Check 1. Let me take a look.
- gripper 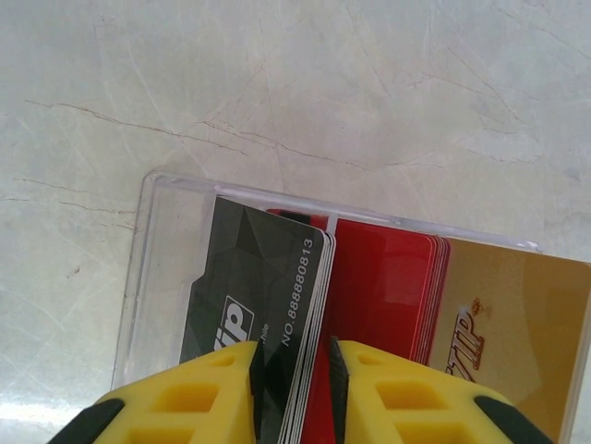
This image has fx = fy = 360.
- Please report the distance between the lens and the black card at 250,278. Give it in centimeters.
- 9.9 centimeters
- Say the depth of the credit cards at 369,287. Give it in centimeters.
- 9.8 centimeters
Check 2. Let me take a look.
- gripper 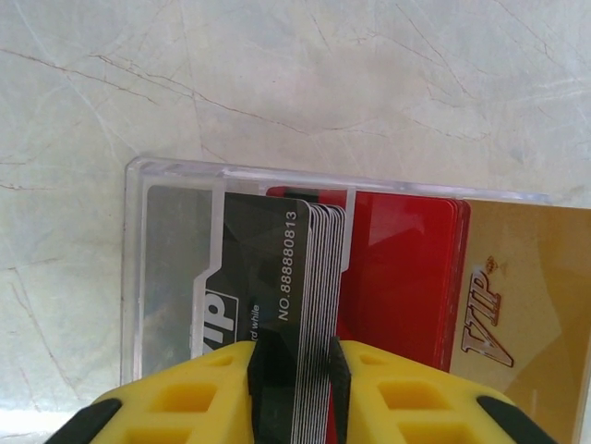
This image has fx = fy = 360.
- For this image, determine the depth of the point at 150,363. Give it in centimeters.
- 12.5 centimeters
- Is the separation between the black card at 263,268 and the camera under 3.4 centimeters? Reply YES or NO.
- NO
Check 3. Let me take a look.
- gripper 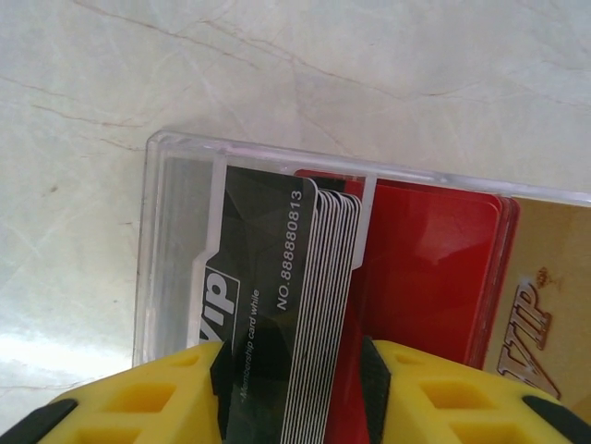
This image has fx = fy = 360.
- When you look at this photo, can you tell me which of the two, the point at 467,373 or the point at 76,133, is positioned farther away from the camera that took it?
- the point at 76,133
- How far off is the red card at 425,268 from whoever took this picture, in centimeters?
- 8.7 centimeters
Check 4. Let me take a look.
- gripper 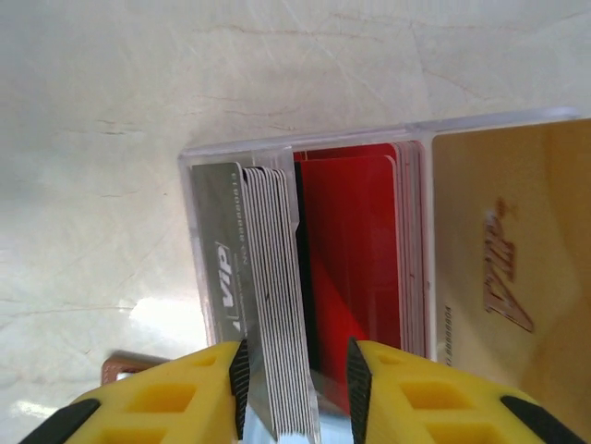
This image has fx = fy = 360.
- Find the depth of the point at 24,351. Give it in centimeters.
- 18.0 centimeters
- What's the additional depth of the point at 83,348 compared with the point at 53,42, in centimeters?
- 2.8 centimeters
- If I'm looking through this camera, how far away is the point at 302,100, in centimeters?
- 14.5 centimeters
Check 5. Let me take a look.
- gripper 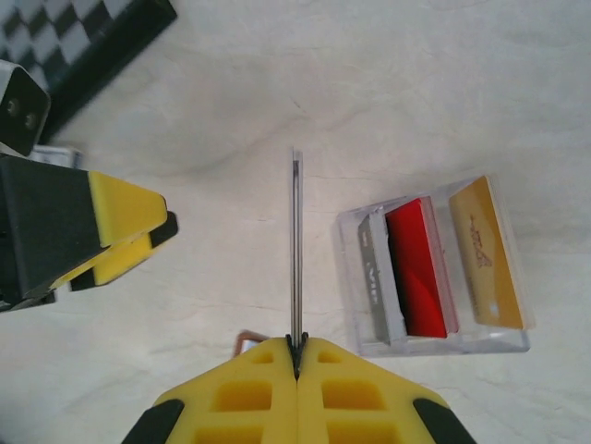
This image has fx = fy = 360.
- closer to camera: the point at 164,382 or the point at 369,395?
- the point at 369,395
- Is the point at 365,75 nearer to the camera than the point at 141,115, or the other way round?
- the point at 365,75
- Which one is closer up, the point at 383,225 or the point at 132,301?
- the point at 383,225
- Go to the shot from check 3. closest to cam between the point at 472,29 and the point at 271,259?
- the point at 271,259
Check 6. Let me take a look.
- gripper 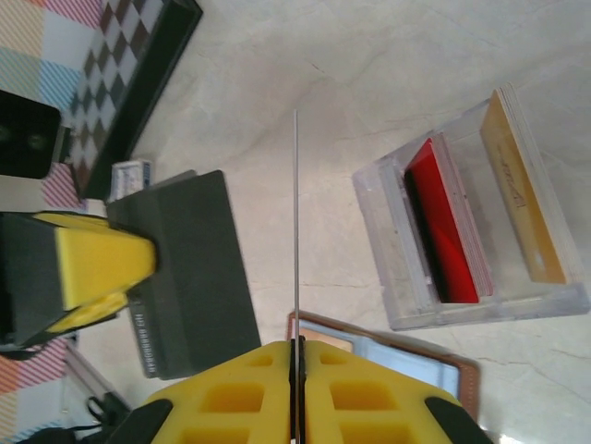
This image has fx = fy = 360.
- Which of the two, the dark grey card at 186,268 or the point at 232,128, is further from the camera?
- the point at 232,128
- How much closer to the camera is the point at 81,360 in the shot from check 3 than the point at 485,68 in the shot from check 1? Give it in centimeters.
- 5.6 centimeters
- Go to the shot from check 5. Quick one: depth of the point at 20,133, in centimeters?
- 20.5 centimeters
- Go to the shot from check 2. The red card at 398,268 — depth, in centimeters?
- 9.7 centimeters
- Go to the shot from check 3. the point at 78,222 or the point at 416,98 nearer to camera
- the point at 78,222
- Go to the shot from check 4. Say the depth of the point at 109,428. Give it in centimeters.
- 5.6 centimeters
